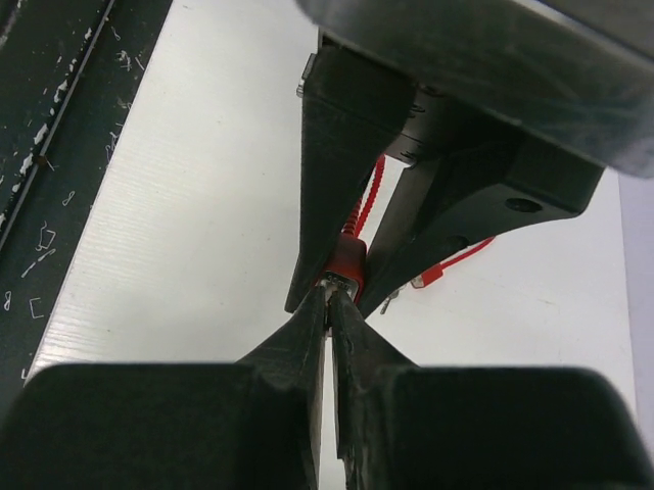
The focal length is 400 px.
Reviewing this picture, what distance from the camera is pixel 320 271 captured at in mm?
148

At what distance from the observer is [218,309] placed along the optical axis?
1.012 feet

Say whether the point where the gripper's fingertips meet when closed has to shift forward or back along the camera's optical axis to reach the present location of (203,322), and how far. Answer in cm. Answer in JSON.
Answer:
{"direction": "forward", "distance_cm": 15.2}

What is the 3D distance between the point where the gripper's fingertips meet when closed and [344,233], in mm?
35

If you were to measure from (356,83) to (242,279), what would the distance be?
26.3 cm

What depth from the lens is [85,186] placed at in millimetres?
291

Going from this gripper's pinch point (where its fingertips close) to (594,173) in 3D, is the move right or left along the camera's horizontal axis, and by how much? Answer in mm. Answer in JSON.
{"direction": "right", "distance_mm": 55}

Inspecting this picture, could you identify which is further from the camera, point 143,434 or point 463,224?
point 463,224

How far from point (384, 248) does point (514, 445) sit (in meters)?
0.11

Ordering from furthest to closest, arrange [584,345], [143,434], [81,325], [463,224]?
[584,345] > [81,325] > [463,224] > [143,434]

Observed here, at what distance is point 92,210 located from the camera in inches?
11.06

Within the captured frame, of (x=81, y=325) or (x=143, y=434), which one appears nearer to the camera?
(x=143, y=434)

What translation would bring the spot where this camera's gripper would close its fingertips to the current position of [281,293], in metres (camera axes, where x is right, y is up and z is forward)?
(-0.040, -0.018, 0.187)

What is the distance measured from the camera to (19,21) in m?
0.28

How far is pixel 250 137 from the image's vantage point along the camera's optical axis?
35.2cm

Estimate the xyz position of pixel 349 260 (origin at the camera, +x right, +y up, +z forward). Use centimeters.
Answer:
(0.8, -0.4, 15.6)

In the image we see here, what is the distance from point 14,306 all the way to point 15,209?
0.07m

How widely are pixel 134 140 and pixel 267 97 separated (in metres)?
0.13

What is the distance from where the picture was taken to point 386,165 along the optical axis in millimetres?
421

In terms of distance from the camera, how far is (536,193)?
82 mm

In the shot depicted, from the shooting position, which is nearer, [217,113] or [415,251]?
[415,251]

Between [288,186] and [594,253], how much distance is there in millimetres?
482

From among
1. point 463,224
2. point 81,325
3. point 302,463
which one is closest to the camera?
point 302,463

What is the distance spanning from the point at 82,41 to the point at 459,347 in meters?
0.43

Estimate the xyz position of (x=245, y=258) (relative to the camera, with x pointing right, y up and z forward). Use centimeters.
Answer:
(-6.9, -0.7, 32.8)

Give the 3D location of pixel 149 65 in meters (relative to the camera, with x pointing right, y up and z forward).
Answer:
(-0.146, 0.149, 0.320)

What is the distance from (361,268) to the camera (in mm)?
155
